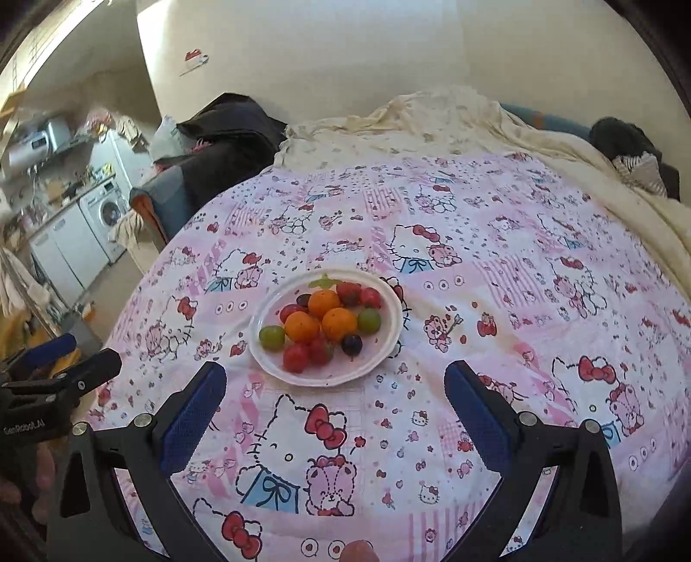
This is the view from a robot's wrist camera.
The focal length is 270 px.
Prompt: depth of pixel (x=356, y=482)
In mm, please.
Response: 182 mm

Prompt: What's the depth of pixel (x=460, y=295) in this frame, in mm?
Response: 319 mm

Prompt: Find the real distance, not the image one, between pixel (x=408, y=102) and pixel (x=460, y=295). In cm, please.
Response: 130.7 cm

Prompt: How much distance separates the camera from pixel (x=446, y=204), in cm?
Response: 50.9 cm

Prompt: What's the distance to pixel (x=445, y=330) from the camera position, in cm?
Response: 30.1 cm

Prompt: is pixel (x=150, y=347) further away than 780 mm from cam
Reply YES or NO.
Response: NO

